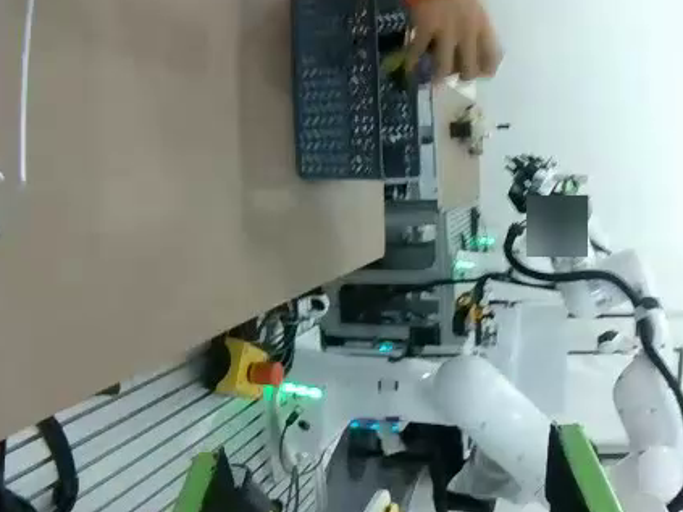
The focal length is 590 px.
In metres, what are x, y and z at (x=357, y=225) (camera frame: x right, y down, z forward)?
(0.028, -0.054, 1.036)

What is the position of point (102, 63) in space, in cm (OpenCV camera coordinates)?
(-20.4, -16.3, 45.3)

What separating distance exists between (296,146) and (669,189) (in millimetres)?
3760

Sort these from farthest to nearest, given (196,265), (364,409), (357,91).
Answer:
(364,409) → (357,91) → (196,265)

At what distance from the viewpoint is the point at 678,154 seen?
365.3cm

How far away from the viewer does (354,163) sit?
0.771 m

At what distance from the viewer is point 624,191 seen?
12.563ft

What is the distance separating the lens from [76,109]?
428mm

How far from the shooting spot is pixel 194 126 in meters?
0.583

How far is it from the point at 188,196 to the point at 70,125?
0.168 meters

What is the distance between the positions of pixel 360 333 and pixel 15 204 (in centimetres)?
263.8

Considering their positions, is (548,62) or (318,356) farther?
(548,62)

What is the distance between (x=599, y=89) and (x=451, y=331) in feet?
7.612

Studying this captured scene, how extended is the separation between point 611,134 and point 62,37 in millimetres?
4100

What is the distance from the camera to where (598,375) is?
3.486 meters

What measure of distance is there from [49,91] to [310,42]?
1.459 feet

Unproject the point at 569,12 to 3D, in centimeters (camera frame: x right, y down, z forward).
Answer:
(165.9, -181.0, 385.2)

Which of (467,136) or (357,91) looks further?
(467,136)

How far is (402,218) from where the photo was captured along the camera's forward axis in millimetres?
2741

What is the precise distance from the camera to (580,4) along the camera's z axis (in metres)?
3.815

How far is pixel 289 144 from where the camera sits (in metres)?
0.787

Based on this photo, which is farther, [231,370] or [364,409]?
[364,409]

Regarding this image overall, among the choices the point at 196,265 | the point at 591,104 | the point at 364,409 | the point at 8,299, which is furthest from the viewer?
the point at 591,104
